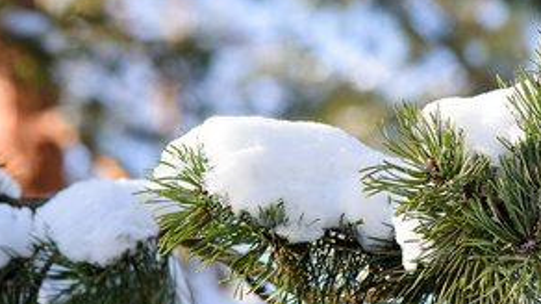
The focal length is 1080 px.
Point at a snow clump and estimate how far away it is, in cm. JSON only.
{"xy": [288, 175], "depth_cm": 71.0}
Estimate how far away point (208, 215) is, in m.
0.713
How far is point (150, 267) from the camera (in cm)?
88.2
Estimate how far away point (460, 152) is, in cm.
65.5
